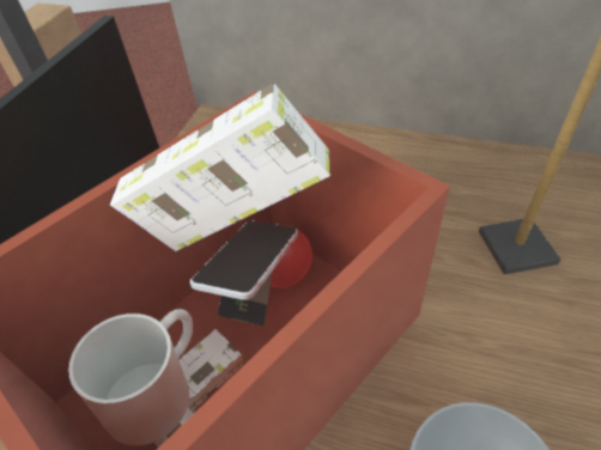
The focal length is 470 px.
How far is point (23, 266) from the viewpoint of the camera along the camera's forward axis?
42.7 cm

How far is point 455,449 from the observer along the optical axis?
47.9 centimetres

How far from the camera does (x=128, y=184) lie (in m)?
0.442

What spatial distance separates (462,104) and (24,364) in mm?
713

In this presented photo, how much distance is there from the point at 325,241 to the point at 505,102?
39.2cm

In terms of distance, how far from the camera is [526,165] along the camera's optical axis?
0.768 m

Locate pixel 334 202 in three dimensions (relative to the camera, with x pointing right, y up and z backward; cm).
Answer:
(4.0, 2.6, -55.4)

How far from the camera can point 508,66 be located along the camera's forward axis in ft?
2.348

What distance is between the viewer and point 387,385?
0.534m

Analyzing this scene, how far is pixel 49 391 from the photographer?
526 mm

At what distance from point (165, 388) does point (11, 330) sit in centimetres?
16.4

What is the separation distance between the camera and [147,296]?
0.571 meters

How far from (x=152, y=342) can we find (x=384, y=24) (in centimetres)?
56.5

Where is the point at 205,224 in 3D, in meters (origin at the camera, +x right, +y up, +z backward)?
(-0.092, 0.001, -0.461)

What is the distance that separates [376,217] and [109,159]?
0.639 meters

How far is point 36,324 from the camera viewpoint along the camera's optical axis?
1.538 ft

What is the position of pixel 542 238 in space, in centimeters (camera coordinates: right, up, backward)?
(33.1, -1.9, -64.5)
